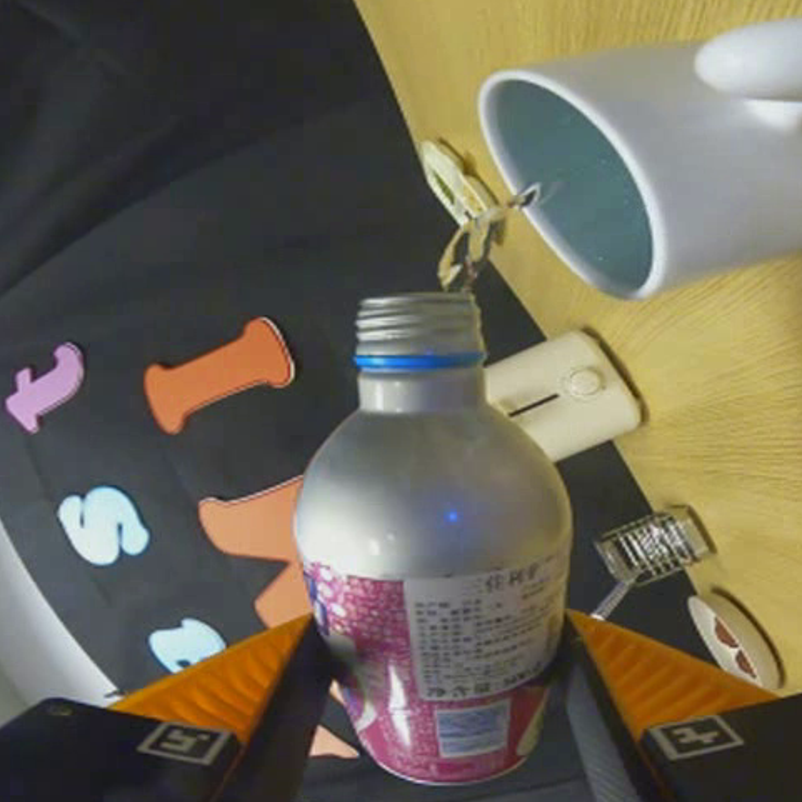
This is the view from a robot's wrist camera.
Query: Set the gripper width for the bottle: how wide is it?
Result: 6 centimetres.
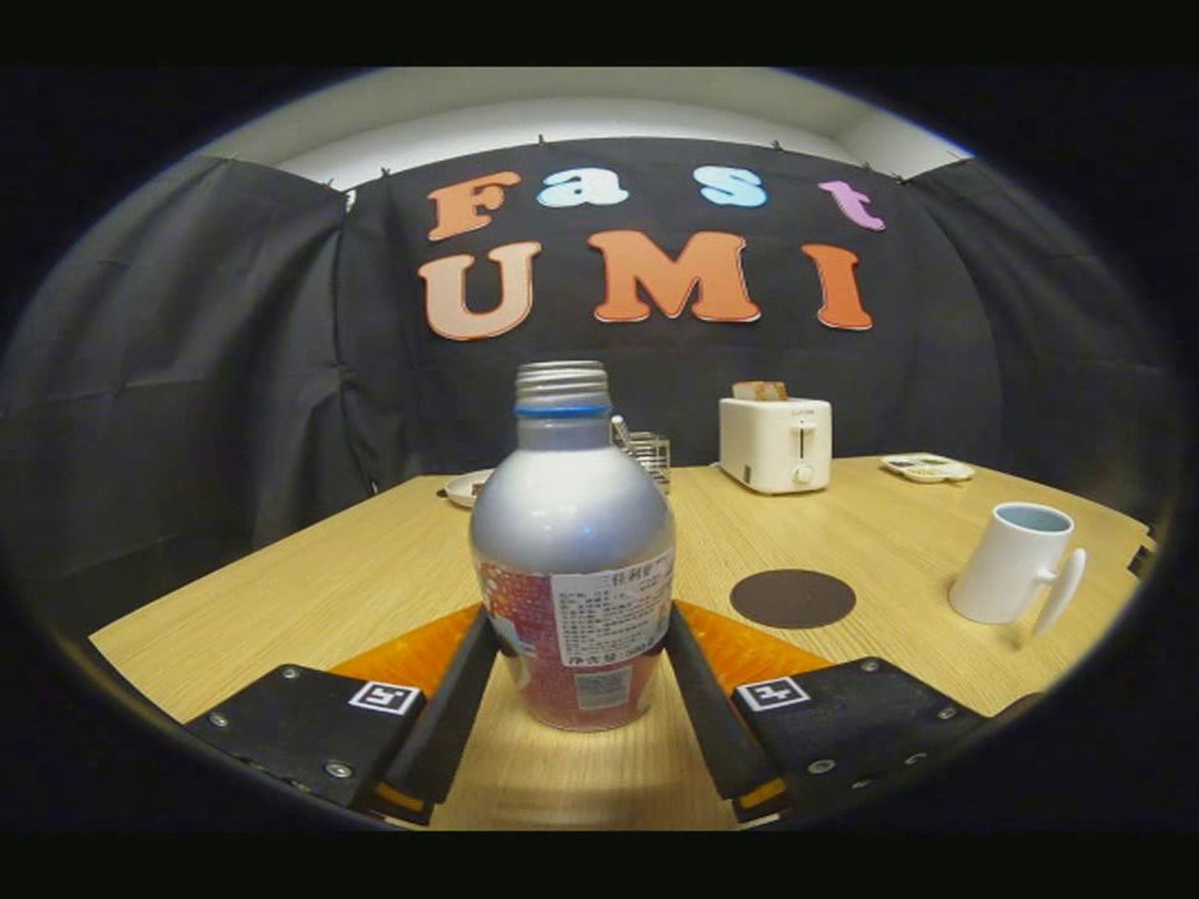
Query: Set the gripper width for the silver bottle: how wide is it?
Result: 6 centimetres.
